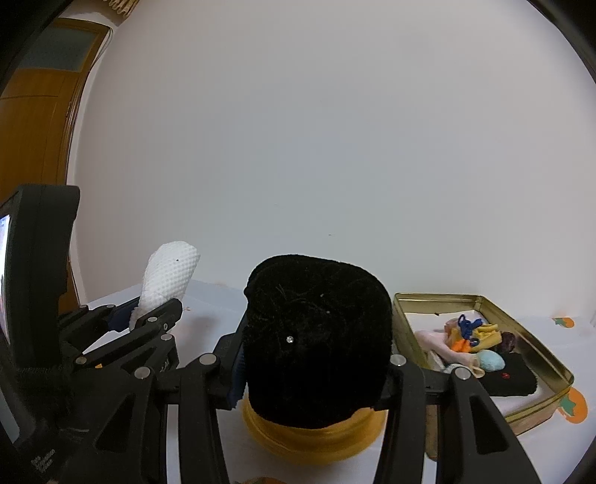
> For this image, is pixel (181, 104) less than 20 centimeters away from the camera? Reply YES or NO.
NO
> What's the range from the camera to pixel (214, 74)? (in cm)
The distance from the camera to pixel (214, 74) is 36.1 centimeters.
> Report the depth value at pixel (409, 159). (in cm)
In this image, the depth of pixel (409, 159) is roughly 30.9 centimeters.
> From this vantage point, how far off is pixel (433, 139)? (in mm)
The estimated depth of pixel (433, 139) from the camera is 287 millimeters.
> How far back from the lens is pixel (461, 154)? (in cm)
The depth of pixel (461, 154) is 27.6 centimeters.
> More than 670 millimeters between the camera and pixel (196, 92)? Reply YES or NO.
NO
